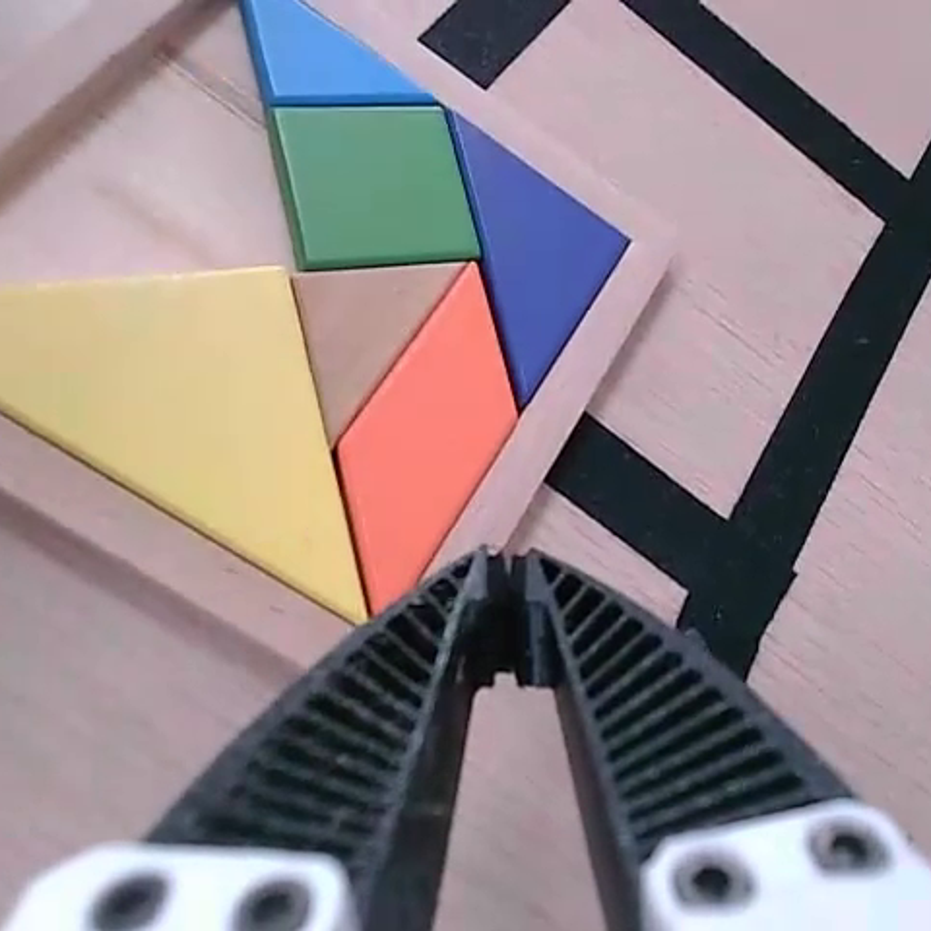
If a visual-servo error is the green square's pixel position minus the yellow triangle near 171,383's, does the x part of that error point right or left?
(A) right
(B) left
A
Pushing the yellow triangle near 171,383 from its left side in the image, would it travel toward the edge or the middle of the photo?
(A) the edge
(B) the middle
B
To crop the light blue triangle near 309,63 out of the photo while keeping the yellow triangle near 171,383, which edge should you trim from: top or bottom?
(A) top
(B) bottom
A
